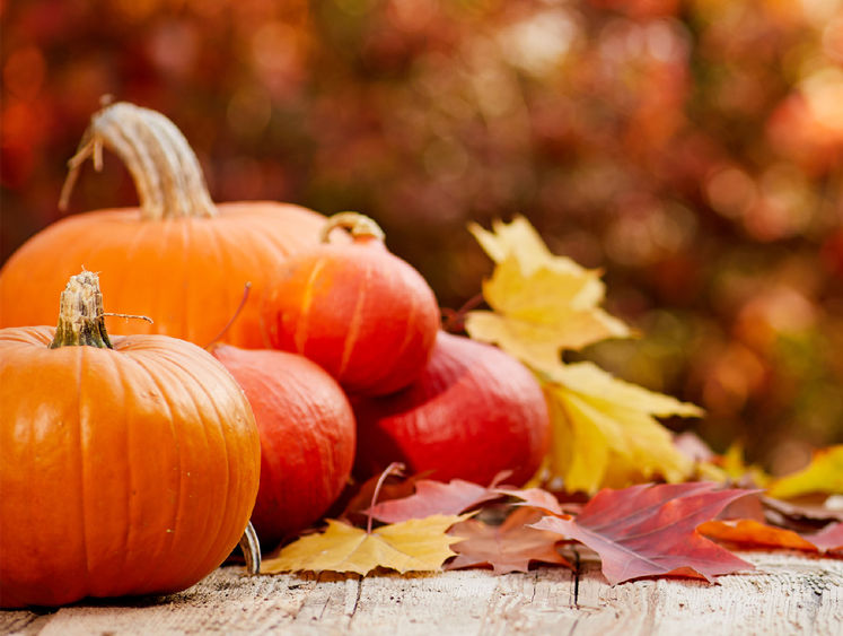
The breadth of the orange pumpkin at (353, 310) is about 0.13 m.
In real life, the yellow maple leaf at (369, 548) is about 0.13 m long.
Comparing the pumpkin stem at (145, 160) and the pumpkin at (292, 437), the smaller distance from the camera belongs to the pumpkin.
